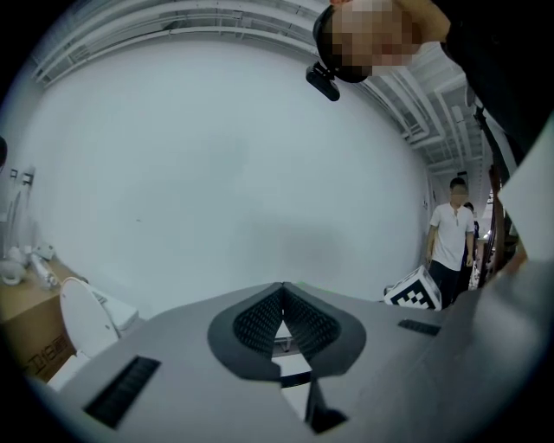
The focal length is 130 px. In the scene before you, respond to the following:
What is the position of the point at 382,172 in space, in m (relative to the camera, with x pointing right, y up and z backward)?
(0.797, 0.370, -0.821)

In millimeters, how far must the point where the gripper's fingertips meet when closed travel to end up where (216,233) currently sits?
442

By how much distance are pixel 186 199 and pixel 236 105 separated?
51.9cm

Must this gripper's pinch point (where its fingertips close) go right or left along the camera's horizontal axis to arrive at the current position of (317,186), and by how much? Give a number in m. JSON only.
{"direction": "right", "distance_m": 0.181}

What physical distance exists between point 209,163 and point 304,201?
1.454ft

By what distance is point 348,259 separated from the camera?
0.67 m

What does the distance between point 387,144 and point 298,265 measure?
1333mm

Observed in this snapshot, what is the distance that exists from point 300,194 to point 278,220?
0.534ft

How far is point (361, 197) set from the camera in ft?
2.36

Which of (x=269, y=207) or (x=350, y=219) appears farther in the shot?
(x=350, y=219)

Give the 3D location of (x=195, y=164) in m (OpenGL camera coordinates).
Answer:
(-0.340, 0.226, -0.453)

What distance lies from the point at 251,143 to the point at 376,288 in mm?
1228

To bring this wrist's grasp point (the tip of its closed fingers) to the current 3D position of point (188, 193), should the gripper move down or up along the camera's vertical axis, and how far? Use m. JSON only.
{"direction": "up", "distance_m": 0.159}

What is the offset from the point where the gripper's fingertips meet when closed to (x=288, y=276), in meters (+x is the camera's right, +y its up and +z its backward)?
(0.036, -0.200, -0.449)

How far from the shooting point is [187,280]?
431mm

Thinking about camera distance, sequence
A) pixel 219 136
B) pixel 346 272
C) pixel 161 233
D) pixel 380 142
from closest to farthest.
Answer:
1. pixel 161 233
2. pixel 219 136
3. pixel 346 272
4. pixel 380 142

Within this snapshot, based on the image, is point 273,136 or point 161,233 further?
point 273,136

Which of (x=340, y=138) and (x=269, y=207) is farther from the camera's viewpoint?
(x=340, y=138)

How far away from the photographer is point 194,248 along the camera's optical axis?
446 mm

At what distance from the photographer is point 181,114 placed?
424 mm

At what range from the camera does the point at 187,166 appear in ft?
1.46

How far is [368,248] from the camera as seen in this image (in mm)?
728

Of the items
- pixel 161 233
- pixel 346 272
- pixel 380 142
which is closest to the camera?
pixel 161 233

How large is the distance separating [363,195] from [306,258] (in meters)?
0.54

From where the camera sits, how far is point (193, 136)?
0.45 meters

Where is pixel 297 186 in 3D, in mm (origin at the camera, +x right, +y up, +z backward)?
(84, 156, -584)

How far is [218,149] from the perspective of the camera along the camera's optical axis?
48.2 centimetres
